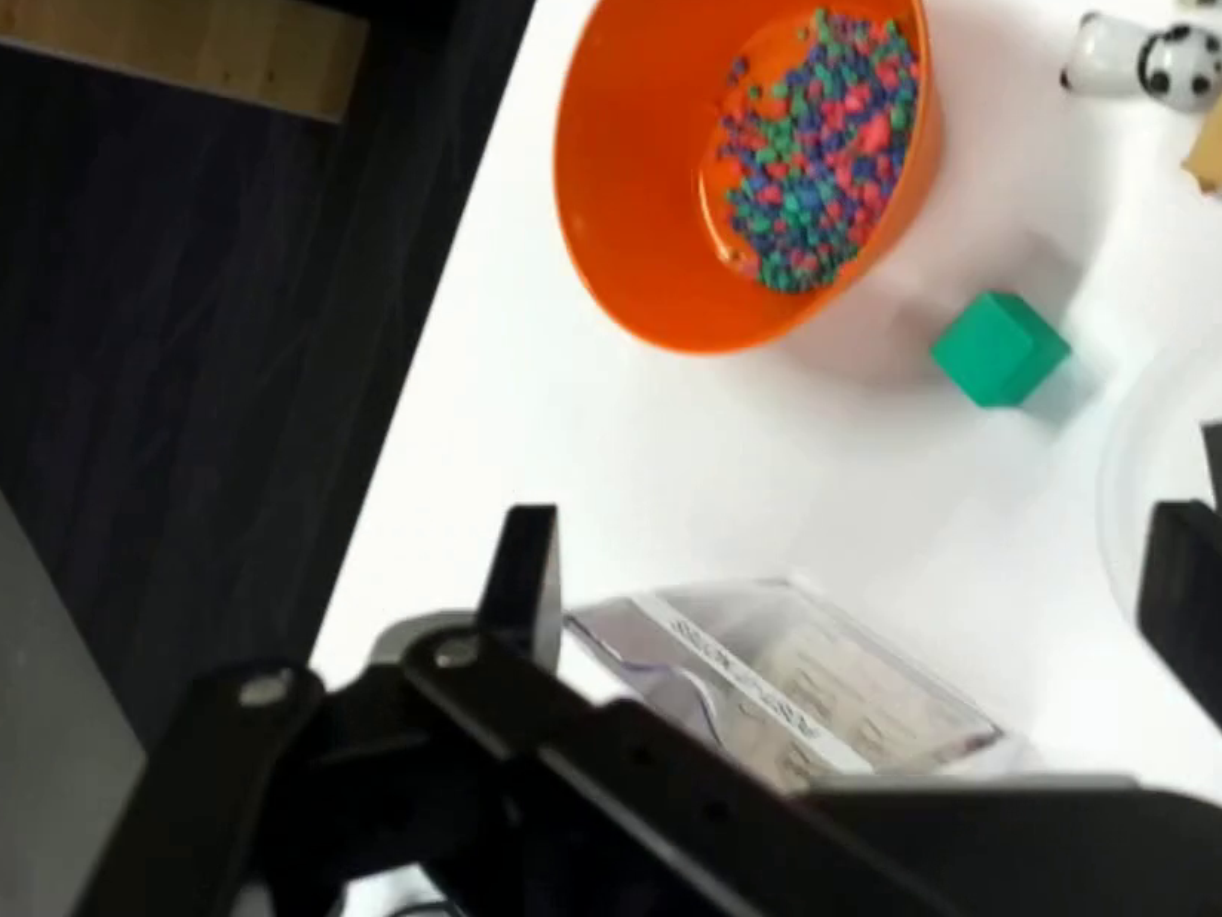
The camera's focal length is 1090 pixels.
### Jaw opening for the green block near column 1003, row 347 in cm? Return JSON.
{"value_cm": 3.5}

### How far away from the viewer does the green block near column 1003, row 347 sit in cm? Return JSON.
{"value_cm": 36.2}

